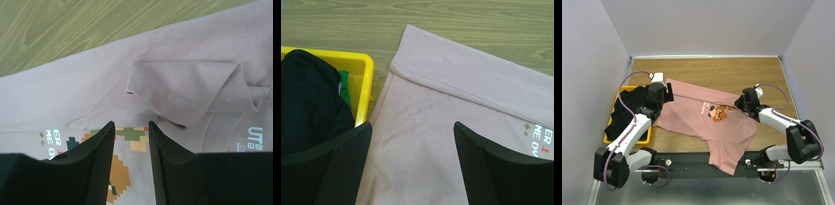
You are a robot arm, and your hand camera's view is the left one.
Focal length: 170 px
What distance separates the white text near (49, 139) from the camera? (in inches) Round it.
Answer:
11
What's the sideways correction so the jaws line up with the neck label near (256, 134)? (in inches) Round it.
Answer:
right 4
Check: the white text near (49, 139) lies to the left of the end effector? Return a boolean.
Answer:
true
